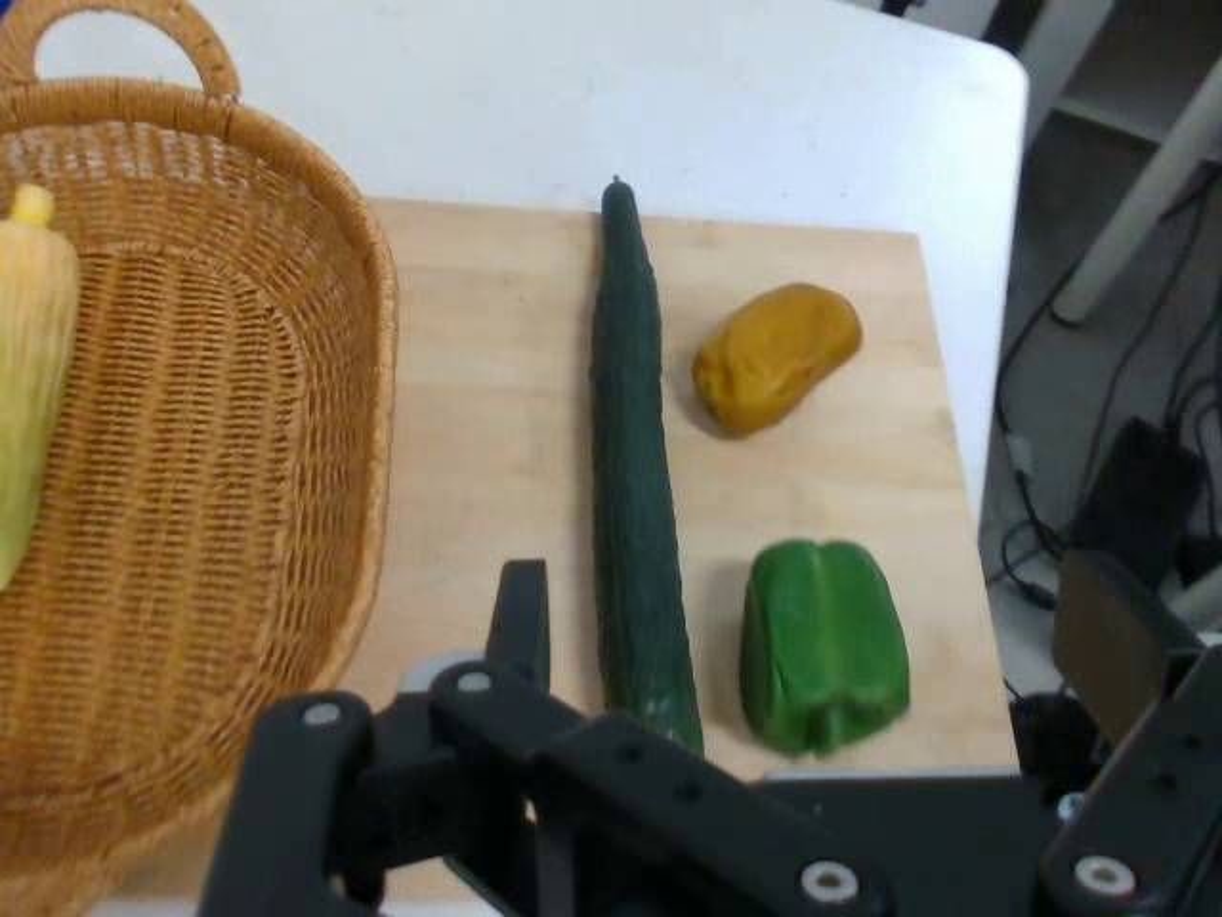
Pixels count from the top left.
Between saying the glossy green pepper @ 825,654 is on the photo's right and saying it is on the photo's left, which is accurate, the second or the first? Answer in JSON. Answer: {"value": "the first"}
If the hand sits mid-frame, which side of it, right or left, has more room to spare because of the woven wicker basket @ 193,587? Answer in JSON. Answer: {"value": "right"}
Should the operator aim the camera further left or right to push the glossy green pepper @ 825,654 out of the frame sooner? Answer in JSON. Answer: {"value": "left"}
